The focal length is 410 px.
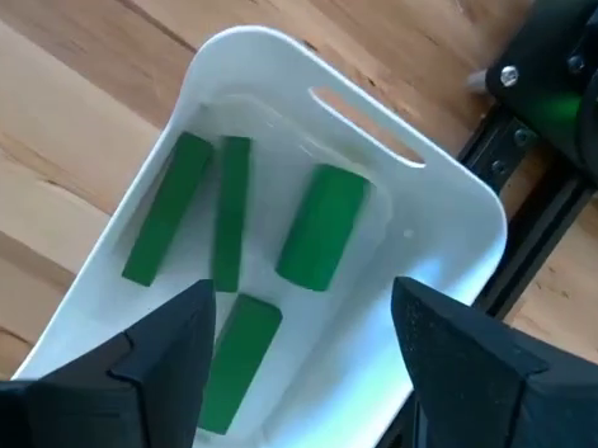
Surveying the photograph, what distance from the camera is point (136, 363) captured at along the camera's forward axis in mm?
62

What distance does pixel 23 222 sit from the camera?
200 mm

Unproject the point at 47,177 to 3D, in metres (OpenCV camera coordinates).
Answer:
(-0.128, -0.024, 0.200)

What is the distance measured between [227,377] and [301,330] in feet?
0.164

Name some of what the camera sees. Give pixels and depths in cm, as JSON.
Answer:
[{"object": "white bin", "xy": [274, 300], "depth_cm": 23.5}]

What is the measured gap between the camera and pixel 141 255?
0.201 meters

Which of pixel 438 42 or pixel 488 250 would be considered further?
pixel 438 42

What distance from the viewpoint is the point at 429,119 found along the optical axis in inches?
9.64

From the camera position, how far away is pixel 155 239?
0.201m

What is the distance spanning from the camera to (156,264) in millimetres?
204

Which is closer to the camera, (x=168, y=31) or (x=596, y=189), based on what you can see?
(x=168, y=31)

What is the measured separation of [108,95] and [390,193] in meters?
0.157

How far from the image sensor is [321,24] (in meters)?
0.221

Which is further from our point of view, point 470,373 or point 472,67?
point 472,67

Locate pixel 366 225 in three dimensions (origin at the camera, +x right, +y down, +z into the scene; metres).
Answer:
(0.038, 0.001, 0.238)

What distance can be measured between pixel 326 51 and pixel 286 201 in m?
0.084

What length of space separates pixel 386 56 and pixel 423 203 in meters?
0.087

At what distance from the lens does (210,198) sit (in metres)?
0.218
